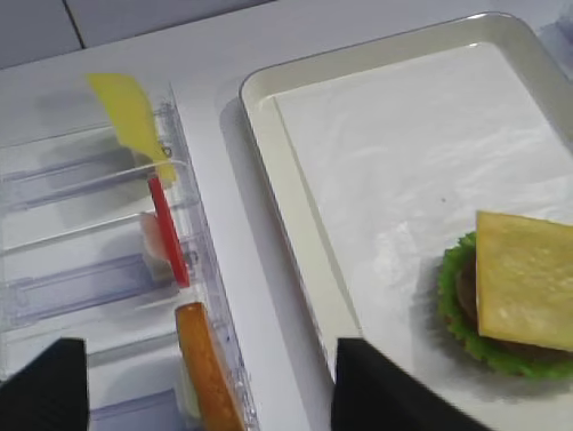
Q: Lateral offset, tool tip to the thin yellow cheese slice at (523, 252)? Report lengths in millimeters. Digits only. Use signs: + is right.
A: 201
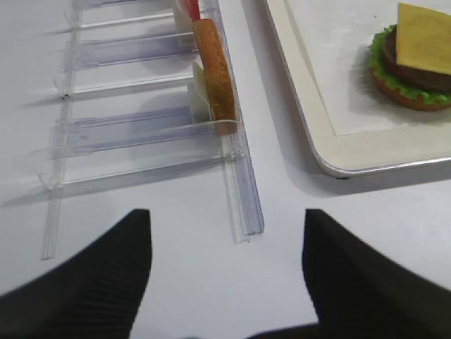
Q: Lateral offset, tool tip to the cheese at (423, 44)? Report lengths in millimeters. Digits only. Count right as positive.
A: 182
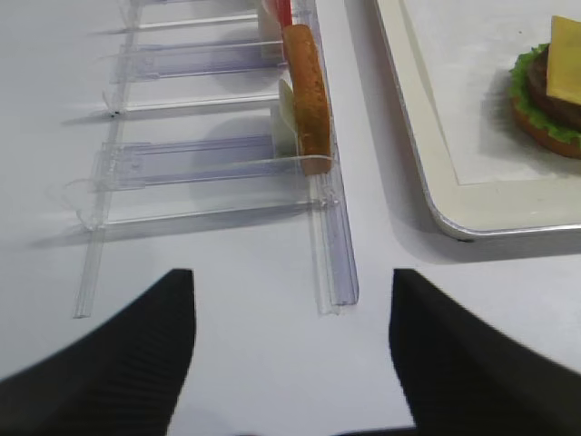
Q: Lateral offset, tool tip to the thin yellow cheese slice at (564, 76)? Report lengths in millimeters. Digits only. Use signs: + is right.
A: 188
